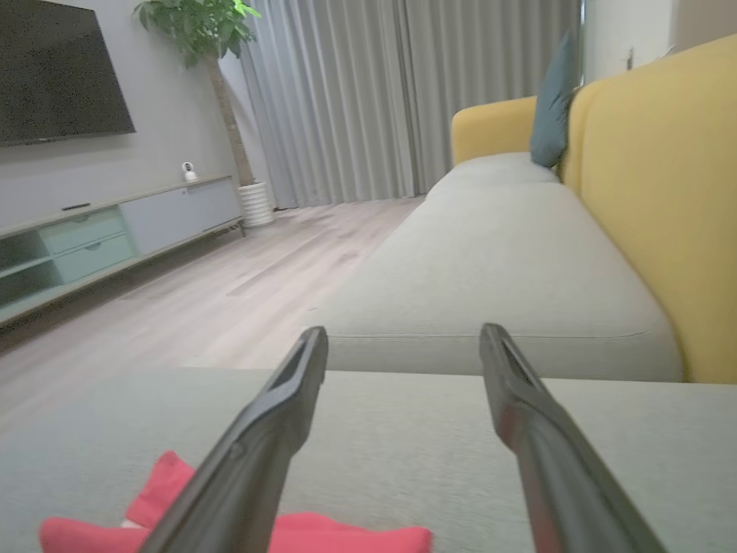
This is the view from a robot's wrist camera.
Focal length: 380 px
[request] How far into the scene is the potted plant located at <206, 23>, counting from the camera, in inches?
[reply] 117.7
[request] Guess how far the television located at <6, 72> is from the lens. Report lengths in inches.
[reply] 79.3
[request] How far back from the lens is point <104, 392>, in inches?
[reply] 19.7
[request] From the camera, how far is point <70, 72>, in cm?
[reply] 230.1
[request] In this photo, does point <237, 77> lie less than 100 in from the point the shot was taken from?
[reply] no
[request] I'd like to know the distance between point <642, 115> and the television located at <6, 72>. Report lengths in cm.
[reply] 278.0
